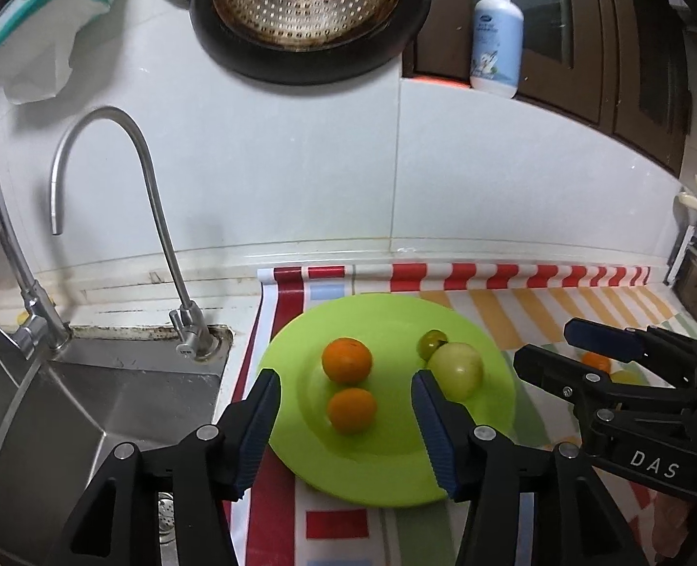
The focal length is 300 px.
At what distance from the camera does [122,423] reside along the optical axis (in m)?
0.214

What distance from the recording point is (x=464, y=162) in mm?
298

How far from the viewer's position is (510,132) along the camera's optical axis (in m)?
0.276

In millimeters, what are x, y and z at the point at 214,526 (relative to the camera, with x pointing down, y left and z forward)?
(49, 28, 41)

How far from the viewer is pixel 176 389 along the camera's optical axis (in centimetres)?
25.6

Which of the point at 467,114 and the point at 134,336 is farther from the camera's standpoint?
the point at 134,336

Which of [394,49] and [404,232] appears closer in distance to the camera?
[394,49]

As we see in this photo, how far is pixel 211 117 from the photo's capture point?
0.250m

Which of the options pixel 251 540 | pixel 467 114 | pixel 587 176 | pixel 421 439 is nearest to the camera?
pixel 251 540

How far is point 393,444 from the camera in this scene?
0.197 meters

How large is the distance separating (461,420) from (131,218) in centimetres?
39.7

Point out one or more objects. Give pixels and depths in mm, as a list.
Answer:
- lime-green round plate (388,476): 170 mm

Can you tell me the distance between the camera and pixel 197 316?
27.5 cm

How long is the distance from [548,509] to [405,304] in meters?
0.269

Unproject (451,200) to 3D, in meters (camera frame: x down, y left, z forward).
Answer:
(-0.097, -0.120, 0.325)

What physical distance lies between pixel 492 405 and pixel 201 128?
1.240 feet

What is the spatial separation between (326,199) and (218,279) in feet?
0.537

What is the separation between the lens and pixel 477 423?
0.657 ft
